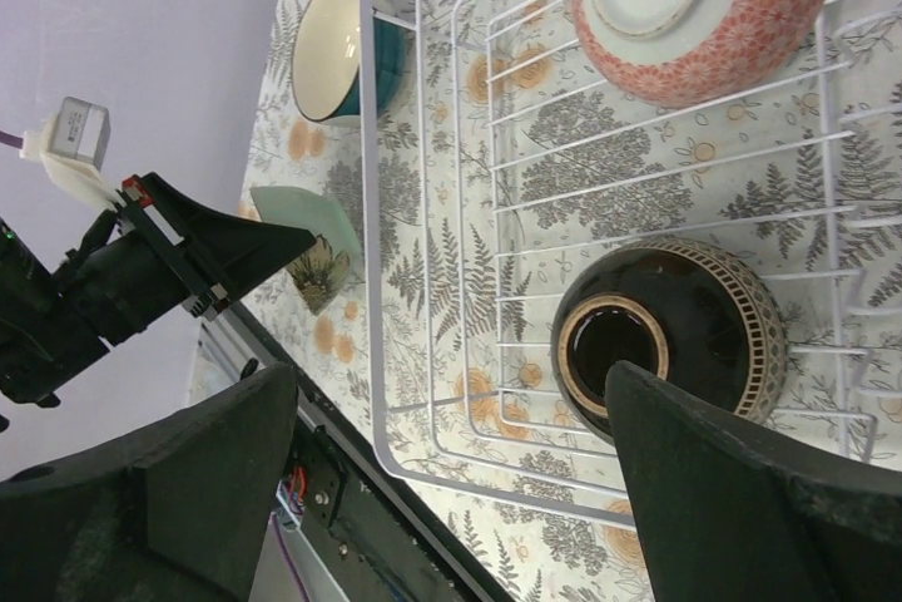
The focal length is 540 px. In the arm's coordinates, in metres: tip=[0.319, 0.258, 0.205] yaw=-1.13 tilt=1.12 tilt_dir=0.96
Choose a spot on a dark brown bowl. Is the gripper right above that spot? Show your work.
Dark brown bowl: at (719, 314)
Going straight down, the gripper lands at: (719, 345)
Offset right in the image: about 0.024 m
Offset up in the image: about 0.016 m
Image right, in the arm's axes = (cos(yaw), sin(yaw)) = (cos(-1.13), sin(-1.13)) = (0.427, -0.904)
Image up, in the arm's axes = (-sin(yaw), cos(yaw)) = (0.904, 0.427)
Move = offset right * image right + offset up * image up = 0.024 * (0.427, -0.904) + 0.016 * (0.904, 0.427) = (0.025, -0.015) m
Goal = tip + move = (0.319, 0.258) + (0.025, -0.015) = (0.344, 0.243) m
Distance to move = sqrt(0.025^2 + (-0.015)^2) = 0.029 m
Lined up (within 0.02 m)? 0.029 >= 0.02, so no
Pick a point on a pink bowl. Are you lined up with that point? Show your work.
Pink bowl: at (694, 50)
Going straight down, the gripper lands at: (719, 345)
Offset right in the image: about 0.017 m (as if seen from straight overhead; perspective puts the point's pixel left of the landing spot)
Offset up in the image: about 0.129 m
Image right, in the arm's axes = (cos(yaw), sin(yaw)) = (cos(-1.13), sin(-1.13)) = (0.427, -0.904)
Image up, in the arm's axes = (-sin(yaw), cos(yaw)) = (0.904, 0.427)
Move = offset right * image right + offset up * image up = 0.017 * (0.427, -0.904) + 0.129 * (0.904, 0.427) = (0.124, 0.040) m
Goal = tip + move = (0.319, 0.258) + (0.124, 0.040) = (0.443, 0.298) m
Distance to move = sqrt(0.124^2 + 0.040^2) = 0.130 m
Lined up (within 0.02 m)? 0.130 >= 0.02, so no
